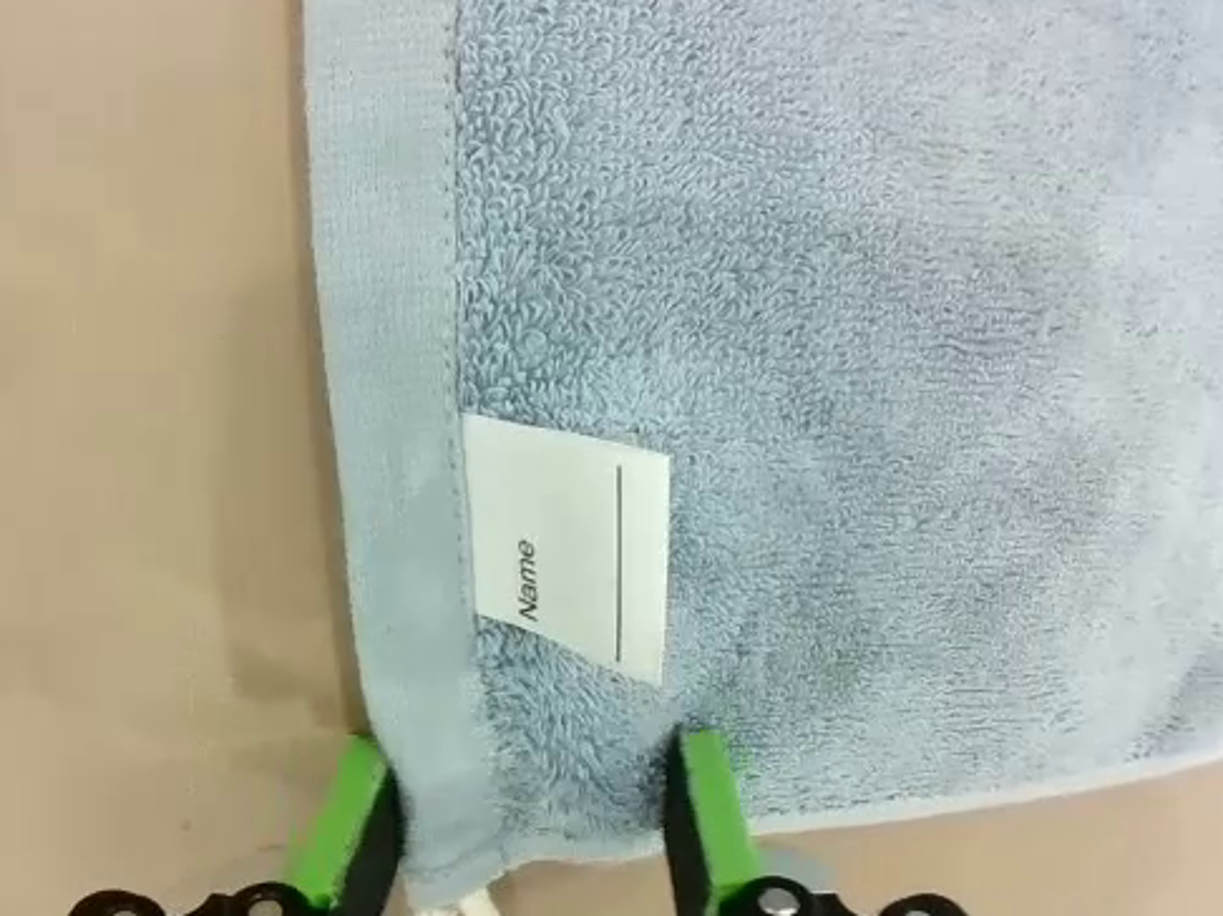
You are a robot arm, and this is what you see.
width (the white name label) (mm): 28
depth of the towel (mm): 121
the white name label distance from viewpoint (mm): 131
